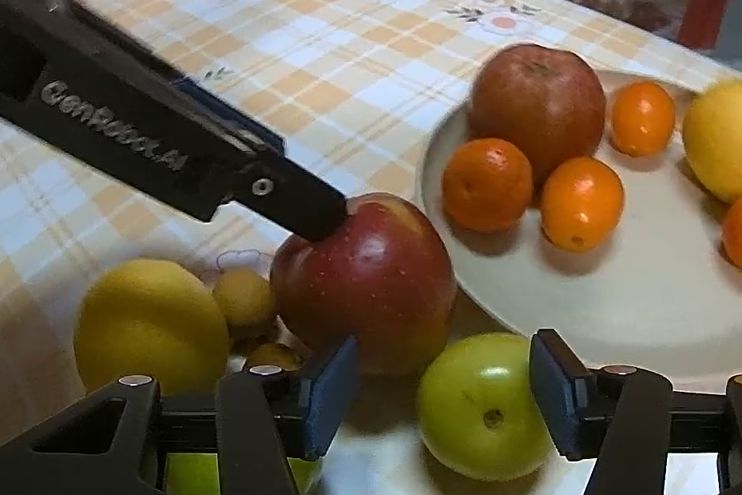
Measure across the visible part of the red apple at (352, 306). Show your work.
Real span ≈ 5.6 cm
Endpoints: (299, 340), (445, 247)
Apparent span = √((445 − 299)² + (340 − 247)²) = 173 px
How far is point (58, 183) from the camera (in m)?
0.28
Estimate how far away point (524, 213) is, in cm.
25.1
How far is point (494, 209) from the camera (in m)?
0.24
